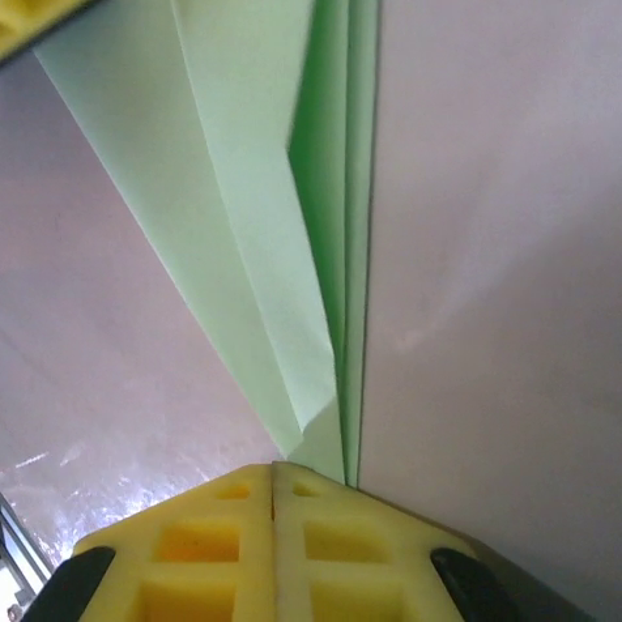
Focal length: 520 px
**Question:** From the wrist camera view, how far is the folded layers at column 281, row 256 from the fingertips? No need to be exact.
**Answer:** 4 centimetres

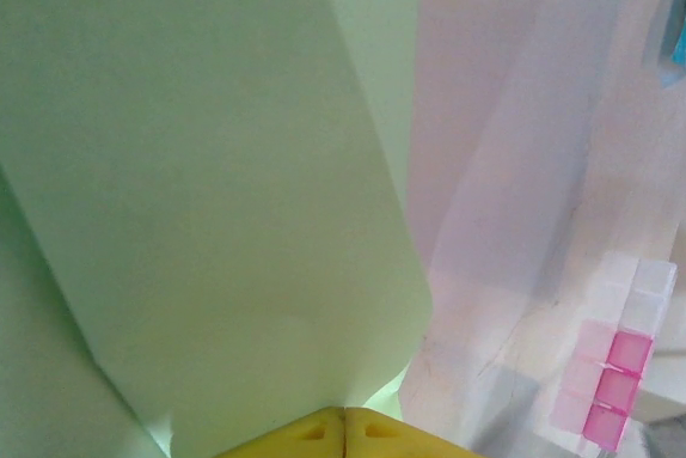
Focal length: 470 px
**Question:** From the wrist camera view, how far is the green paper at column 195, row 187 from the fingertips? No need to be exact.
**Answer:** 6 centimetres

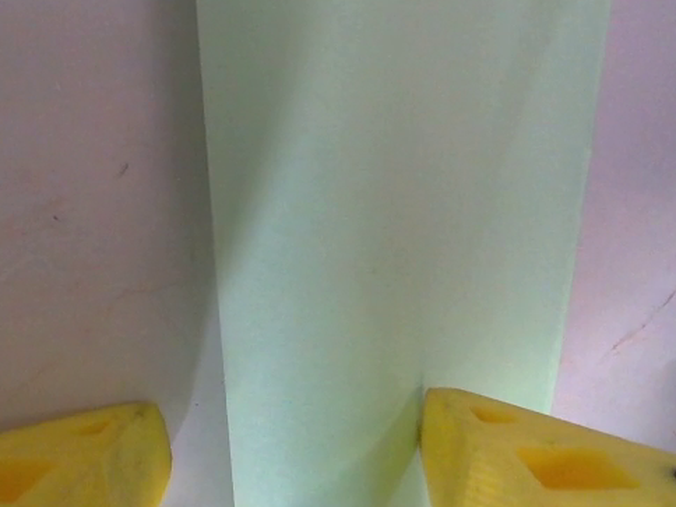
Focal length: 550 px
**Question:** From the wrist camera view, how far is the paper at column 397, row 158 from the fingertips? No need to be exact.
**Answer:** 5 centimetres

